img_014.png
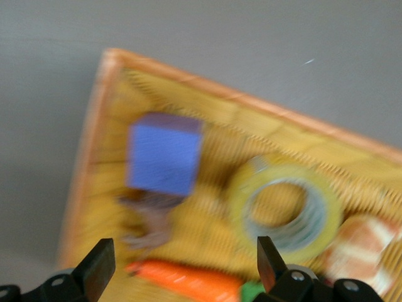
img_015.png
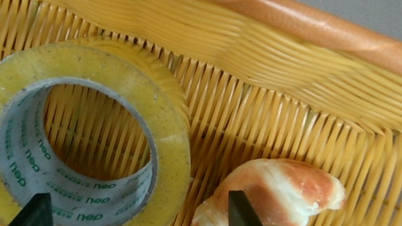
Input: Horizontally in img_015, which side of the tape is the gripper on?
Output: right
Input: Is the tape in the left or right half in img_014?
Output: right
